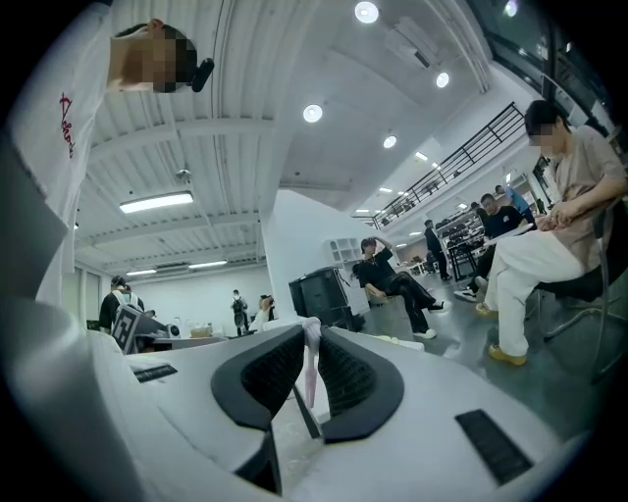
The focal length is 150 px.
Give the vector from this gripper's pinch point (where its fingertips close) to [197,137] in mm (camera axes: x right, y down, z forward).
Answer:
(-1288, -1298, 1045)

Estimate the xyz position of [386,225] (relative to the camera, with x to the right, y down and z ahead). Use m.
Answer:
(3.467, -1.193, 6.710)

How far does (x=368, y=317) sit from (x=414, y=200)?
18.478 feet

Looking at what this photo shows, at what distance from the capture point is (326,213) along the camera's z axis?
12.959 feet

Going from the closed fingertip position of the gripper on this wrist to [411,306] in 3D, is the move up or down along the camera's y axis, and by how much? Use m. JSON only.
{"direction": "down", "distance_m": 0.521}

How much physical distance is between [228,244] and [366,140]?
6.16 meters

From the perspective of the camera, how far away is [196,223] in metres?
2.40

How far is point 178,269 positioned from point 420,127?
9.98m

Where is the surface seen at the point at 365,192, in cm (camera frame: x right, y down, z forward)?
(285.1, -318.7, 773.3)

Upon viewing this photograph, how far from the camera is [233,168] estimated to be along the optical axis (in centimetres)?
174.4

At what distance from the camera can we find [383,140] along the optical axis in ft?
16.02

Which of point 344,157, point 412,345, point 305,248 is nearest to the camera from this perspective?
point 412,345

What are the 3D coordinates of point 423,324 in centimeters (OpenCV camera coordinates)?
(106.8, 73.1, 117.1)

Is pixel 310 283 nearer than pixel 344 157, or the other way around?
pixel 310 283

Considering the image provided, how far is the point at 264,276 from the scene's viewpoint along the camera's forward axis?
16.717ft

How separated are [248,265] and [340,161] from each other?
554.9 centimetres

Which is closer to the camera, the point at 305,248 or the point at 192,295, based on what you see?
the point at 305,248

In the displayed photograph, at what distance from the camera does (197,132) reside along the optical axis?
99.6cm

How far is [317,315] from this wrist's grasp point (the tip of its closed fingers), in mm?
2079

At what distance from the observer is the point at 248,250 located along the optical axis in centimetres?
415.3

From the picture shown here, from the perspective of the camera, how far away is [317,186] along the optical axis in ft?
22.83

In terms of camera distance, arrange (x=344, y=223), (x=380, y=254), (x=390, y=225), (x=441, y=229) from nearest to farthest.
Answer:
1. (x=380, y=254)
2. (x=344, y=223)
3. (x=441, y=229)
4. (x=390, y=225)

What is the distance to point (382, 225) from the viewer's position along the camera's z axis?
7.01 m

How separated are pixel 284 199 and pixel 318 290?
2.60 metres

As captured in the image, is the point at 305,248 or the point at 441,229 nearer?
the point at 305,248

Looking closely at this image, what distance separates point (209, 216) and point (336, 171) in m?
5.65

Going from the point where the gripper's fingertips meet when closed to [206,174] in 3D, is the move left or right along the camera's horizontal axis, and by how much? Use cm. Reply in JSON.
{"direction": "left", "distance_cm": 147.7}
